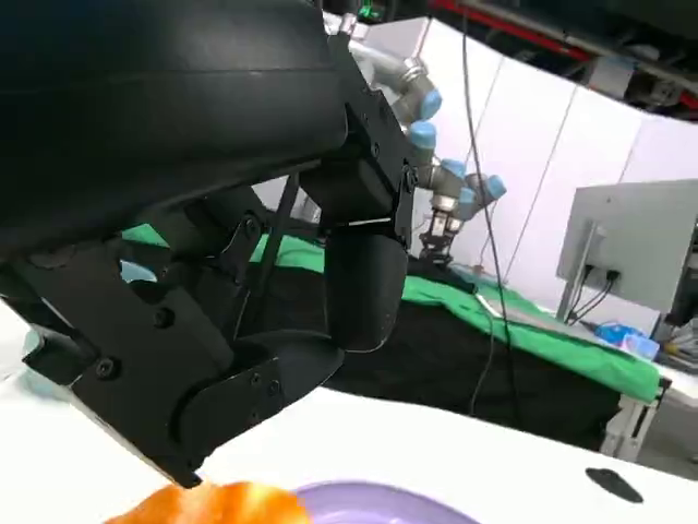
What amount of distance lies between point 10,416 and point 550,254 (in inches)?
83.84

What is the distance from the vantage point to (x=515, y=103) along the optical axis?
6.443ft

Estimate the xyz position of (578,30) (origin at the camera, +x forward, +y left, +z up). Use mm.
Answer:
(3685, -1940, 2034)

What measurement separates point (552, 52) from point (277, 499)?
4.978 metres

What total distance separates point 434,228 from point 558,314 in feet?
1.687

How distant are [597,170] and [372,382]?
1.797 m

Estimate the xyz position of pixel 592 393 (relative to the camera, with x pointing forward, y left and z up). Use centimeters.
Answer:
(79.9, -44.6, -24.5)

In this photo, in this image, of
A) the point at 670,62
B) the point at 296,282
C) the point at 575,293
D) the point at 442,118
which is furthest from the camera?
the point at 670,62

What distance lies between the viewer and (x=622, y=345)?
1102mm

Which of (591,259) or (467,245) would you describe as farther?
(467,245)

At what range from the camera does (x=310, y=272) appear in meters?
0.763

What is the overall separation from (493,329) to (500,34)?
170.45 inches

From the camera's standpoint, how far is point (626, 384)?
0.781 metres

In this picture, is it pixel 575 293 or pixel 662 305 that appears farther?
pixel 575 293

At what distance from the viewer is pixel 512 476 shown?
41.5 cm

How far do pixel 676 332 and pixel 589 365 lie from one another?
1.550m

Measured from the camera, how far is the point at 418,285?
877 mm

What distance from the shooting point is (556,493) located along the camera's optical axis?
40.9 centimetres

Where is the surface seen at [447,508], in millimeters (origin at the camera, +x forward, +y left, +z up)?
(278, -61, -160)

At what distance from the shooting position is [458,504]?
1.106 ft

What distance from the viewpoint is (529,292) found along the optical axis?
2061 mm

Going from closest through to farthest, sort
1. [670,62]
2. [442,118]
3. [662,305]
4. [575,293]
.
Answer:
1. [662,305]
2. [575,293]
3. [442,118]
4. [670,62]
